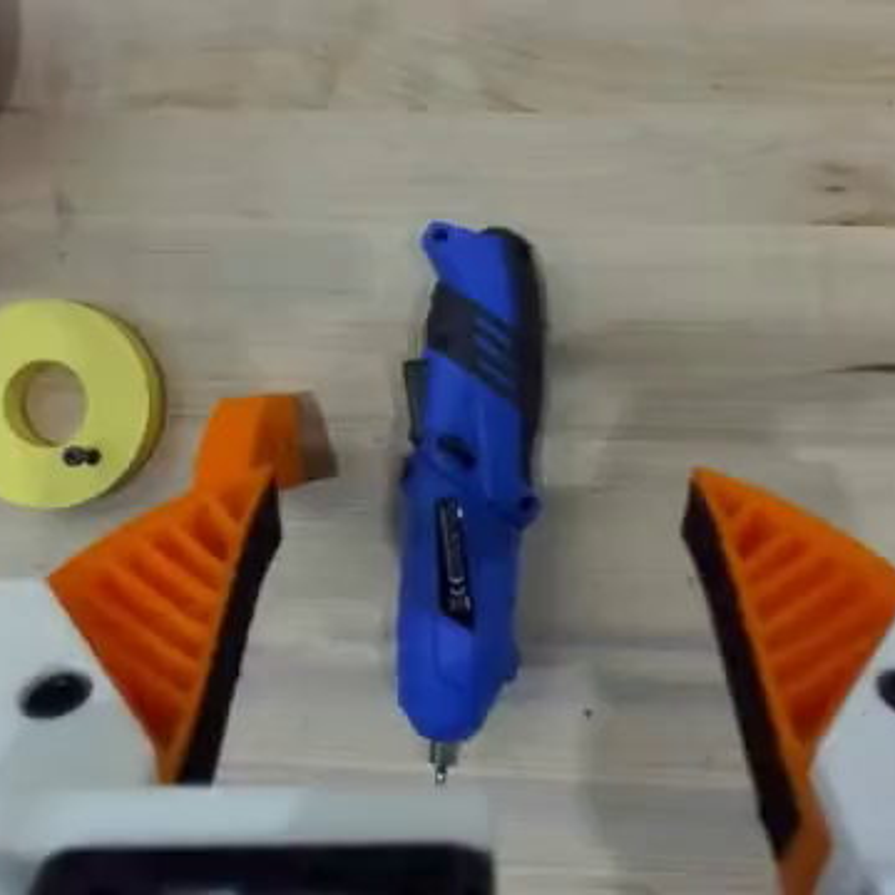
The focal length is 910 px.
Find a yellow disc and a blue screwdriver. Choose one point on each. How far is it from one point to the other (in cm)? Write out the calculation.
Yellow disc: at (36, 334), depth ~ 37.9 cm
Blue screwdriver: at (478, 371), depth ~ 34.8 cm
Offset across the image ~ 18.5 cm
Depth offset = 37.9 - 34.8 = 3.1 cm
Distance = sqrt(offset across the image**2 + depth offset**2) = sqrt(18.5**2 + 3.1**2) = 18.8 cm
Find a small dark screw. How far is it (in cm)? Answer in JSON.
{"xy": [80, 456], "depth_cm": 37.0}
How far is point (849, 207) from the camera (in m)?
0.375
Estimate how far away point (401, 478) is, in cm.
36.4
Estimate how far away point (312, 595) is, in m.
0.393
